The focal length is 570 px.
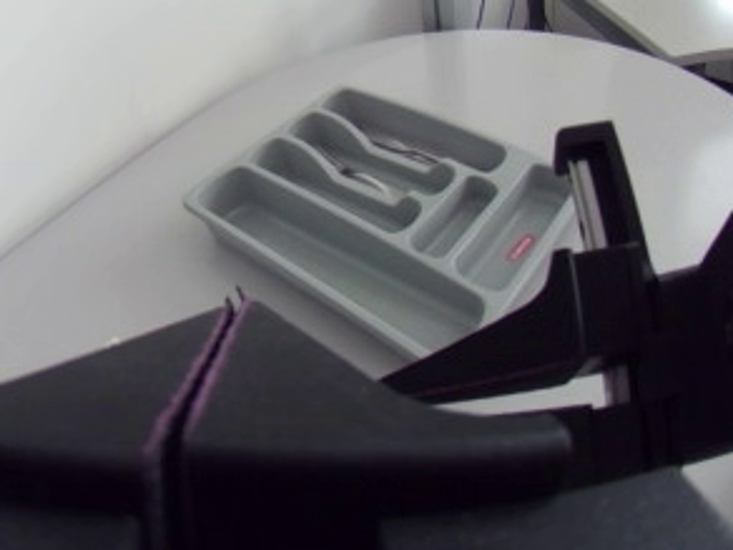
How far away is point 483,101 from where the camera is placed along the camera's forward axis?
2.541 ft

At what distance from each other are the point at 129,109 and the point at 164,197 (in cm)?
16.6

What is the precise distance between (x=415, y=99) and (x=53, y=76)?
1.679ft

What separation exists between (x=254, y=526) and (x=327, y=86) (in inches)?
34.21

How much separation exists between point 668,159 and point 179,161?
665mm

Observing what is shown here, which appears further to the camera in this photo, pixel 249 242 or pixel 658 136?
pixel 658 136

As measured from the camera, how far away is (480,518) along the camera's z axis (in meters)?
0.046

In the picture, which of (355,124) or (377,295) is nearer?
(377,295)

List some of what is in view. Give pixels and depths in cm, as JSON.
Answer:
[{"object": "grey drawer organizer", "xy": [279, 229], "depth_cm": 63.8}]

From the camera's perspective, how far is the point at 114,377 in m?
0.062

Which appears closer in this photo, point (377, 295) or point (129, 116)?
point (377, 295)

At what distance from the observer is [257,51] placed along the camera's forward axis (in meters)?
0.922

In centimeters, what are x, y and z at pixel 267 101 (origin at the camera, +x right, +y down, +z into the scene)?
(-15.1, -26.8, 84.4)

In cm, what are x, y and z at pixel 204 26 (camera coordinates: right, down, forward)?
(-24.9, -39.0, 80.7)

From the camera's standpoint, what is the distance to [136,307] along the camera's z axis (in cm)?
58.3

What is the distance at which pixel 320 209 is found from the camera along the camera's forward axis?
58.8 cm

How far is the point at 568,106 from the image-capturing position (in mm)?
741

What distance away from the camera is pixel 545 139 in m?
0.700
